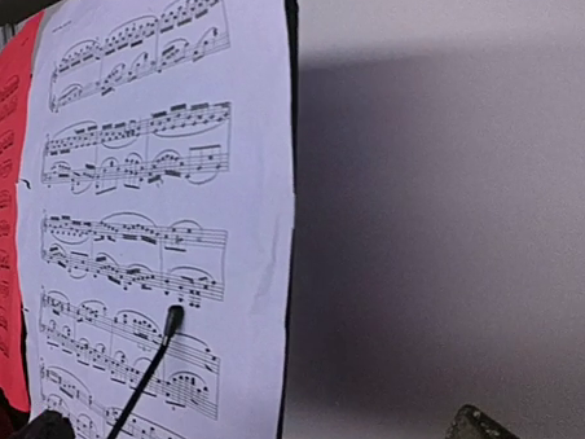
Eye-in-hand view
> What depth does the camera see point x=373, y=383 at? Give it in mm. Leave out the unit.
714
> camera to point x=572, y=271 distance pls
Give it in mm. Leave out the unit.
549
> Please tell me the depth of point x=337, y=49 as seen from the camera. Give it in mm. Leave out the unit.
589
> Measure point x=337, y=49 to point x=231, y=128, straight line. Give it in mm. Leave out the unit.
494
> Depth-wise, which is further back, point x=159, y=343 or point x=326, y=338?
point x=326, y=338
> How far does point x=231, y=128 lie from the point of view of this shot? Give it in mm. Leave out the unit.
150
